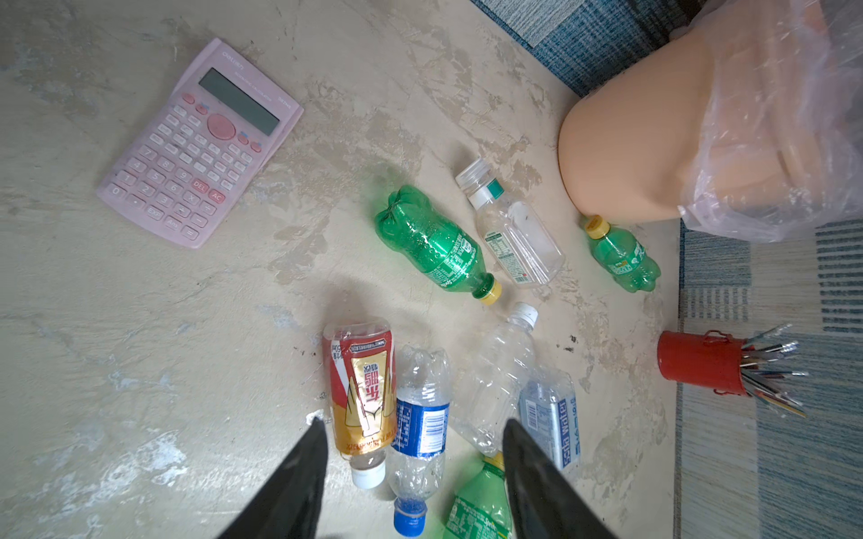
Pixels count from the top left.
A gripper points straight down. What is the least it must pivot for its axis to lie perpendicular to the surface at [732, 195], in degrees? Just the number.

50

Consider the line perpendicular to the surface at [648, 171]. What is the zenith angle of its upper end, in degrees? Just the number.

81

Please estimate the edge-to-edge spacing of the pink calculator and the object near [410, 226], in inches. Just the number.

4.1

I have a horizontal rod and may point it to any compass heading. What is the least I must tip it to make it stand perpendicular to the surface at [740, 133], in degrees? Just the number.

18

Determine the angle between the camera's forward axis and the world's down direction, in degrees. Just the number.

32

